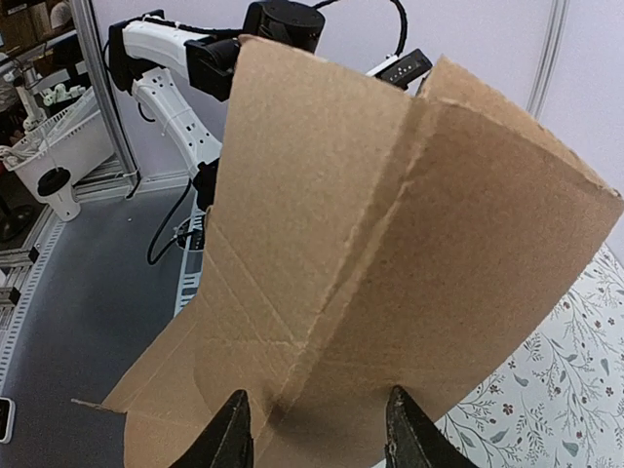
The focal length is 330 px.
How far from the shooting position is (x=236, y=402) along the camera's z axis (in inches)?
3.22

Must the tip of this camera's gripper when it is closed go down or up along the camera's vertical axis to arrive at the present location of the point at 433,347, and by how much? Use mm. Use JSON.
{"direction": "up", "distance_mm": 22}

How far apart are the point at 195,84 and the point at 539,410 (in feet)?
1.99

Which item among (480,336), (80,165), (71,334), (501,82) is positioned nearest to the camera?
(480,336)

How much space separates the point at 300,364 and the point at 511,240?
0.196 ft

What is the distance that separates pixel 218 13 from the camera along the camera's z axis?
1.664 ft

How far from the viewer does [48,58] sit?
1.711 feet

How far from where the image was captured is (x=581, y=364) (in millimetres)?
372

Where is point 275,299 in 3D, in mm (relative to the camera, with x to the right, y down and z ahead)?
(-11, 19, 91)

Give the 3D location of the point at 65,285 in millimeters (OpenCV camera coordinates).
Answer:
(-473, 101, 509)

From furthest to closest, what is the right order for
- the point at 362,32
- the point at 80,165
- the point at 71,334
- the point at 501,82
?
the point at 80,165 → the point at 501,82 → the point at 362,32 → the point at 71,334

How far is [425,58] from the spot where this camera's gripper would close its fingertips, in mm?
293

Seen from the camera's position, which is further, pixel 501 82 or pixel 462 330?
pixel 501 82

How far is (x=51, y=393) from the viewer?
0.36m

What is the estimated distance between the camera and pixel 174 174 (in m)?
0.73

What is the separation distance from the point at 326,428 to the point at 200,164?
0.44 m

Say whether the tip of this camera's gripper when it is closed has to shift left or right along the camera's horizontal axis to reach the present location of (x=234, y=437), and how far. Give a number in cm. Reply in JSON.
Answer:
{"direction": "left", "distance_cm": 2.1}

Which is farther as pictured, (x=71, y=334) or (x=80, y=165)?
(x=80, y=165)

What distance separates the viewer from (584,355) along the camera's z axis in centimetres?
38.1

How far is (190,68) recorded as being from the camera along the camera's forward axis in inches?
12.95

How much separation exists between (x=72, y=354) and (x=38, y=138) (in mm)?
729

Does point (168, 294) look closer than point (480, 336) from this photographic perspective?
No

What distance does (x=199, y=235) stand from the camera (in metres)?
0.59

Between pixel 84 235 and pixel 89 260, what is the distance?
0.09m

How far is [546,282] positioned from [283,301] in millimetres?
72

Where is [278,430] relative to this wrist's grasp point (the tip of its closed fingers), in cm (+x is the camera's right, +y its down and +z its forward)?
(-1.3, 1.4, 0.6)

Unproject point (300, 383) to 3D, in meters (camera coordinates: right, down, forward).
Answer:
(-0.003, 0.041, 0.085)
